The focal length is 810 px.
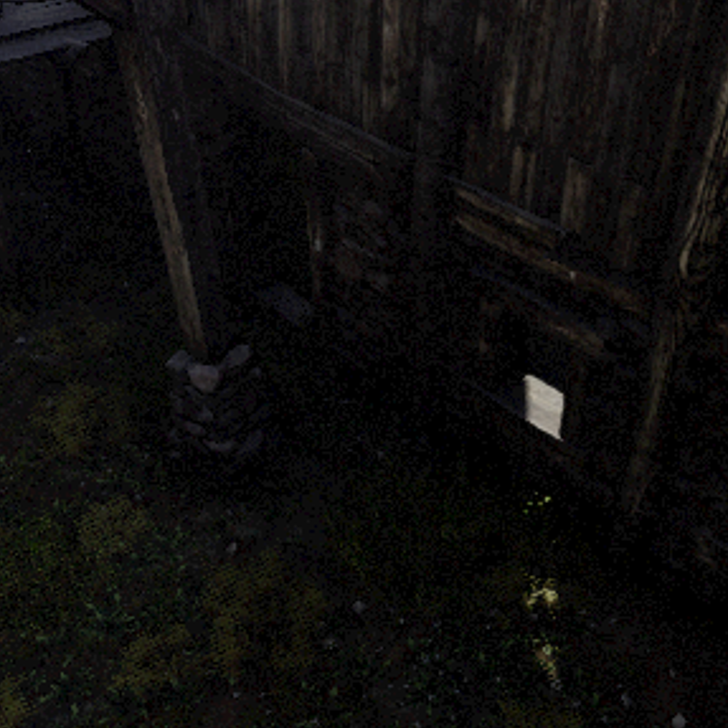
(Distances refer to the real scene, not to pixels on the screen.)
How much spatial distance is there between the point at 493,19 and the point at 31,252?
7649 mm

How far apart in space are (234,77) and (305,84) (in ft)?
3.72

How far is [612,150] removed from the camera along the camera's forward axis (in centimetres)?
533

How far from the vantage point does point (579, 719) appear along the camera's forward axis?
5.37m

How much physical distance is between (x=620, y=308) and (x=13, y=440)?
5950 mm

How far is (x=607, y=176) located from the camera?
5450 mm

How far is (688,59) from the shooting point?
4.67m

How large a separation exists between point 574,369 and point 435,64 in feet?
8.33

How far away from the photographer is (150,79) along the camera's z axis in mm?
5724

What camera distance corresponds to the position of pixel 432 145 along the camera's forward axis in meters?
6.48

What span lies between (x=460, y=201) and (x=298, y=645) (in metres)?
3.72

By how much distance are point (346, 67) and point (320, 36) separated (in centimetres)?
38

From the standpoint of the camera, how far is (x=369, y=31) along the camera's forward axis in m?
6.81

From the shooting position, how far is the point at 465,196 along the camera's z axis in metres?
6.50

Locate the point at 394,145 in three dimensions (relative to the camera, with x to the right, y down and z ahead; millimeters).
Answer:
(324, -1864, 7074)

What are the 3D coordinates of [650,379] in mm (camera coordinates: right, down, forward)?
(2104, 107, 5629)

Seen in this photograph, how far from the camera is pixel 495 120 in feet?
19.8

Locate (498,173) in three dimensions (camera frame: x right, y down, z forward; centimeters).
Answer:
(108, -146, 621)
